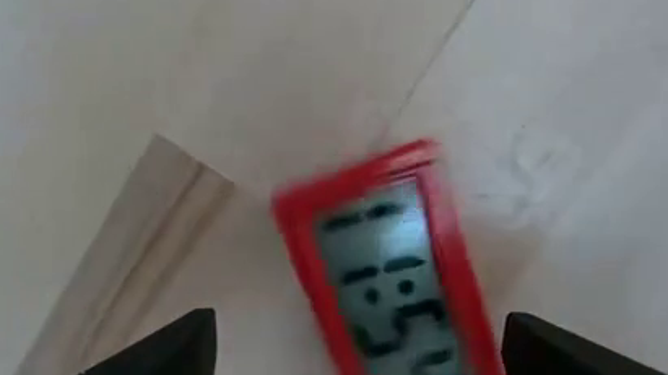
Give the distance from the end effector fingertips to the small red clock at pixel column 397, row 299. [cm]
1.0 centimetres.
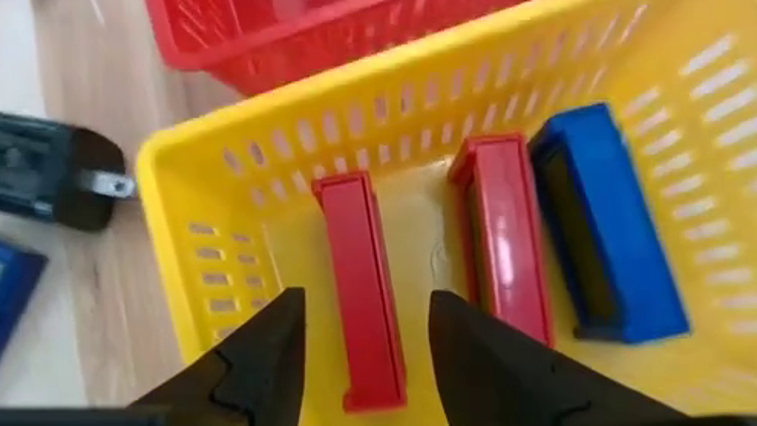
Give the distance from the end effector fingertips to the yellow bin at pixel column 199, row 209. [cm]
5.3 centimetres.
